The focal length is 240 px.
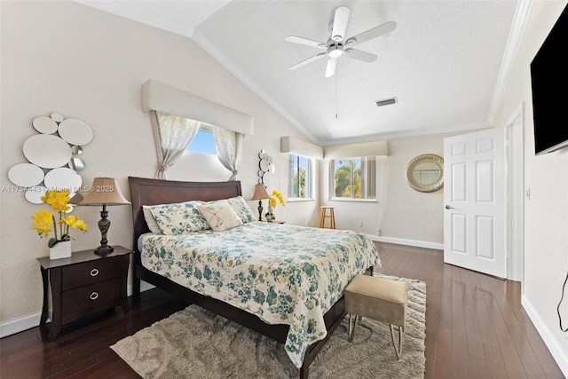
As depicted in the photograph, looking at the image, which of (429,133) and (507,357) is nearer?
(507,357)

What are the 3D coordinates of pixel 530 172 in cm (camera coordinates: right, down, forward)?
(236, -16, 226)

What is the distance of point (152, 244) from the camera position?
7.77 ft

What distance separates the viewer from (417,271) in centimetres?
346

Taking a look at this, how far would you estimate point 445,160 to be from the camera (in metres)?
3.94

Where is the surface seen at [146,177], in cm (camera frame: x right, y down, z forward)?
(-167, -15, 288)

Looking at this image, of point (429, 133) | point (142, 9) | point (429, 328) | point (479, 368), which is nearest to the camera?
point (479, 368)

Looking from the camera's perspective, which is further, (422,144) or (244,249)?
(422,144)

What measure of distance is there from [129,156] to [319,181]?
14.5 feet

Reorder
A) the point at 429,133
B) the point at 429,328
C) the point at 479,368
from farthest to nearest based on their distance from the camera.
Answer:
the point at 429,133 → the point at 429,328 → the point at 479,368

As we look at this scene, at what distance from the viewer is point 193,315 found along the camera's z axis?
7.18ft

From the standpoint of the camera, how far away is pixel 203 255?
6.27 ft

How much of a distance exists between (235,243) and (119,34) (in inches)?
105

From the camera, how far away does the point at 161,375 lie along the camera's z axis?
1.47 meters

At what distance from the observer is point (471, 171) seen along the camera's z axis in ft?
11.7

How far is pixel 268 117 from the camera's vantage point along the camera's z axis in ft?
15.1

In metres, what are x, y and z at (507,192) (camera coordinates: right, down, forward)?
(3.01, 0.04, 3.18)

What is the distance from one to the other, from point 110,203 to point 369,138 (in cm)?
503

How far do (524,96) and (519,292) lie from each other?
7.16 feet

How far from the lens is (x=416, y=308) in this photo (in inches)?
91.7

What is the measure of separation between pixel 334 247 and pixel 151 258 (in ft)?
5.91

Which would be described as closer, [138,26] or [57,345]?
[57,345]

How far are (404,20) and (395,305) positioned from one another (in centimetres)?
293
